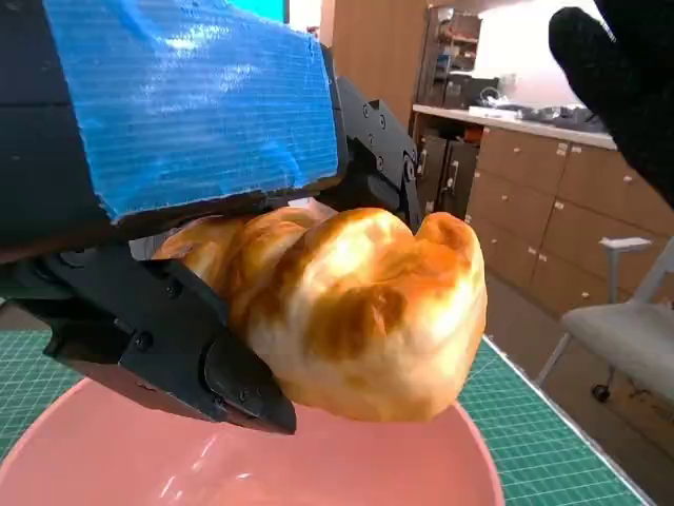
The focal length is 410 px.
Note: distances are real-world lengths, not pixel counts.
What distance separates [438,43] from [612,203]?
2130mm

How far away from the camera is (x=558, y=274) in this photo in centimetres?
189.2

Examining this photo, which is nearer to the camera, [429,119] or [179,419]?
[179,419]

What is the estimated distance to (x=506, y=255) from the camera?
2.21 meters

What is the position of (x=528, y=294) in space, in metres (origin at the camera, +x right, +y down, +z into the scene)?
(0.964, 0.196, 2.061)

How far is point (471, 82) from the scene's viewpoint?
299.0cm

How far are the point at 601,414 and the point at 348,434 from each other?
4.923ft

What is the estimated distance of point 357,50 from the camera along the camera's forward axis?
129.63 inches

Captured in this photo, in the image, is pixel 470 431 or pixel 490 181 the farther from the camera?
pixel 490 181

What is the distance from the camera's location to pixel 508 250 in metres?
2.20

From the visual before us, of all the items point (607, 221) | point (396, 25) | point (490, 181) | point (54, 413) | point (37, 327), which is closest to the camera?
point (54, 413)

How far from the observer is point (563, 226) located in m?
1.86

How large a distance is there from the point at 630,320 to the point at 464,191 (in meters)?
1.65

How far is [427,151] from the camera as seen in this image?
3109 mm

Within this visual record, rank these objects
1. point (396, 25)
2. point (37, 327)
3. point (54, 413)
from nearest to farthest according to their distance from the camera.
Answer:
point (54, 413), point (37, 327), point (396, 25)

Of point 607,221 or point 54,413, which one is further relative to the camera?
point 607,221

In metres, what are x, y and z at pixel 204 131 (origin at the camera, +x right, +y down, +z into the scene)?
(-0.020, -0.019, 0.062)

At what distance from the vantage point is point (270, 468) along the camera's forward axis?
0.25 meters

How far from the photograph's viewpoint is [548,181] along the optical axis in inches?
76.90

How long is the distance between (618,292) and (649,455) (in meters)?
0.59

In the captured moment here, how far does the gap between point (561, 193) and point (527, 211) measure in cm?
21.8

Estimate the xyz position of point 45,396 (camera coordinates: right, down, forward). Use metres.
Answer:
(-0.219, 0.107, 0.309)

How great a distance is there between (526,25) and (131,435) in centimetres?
315.5
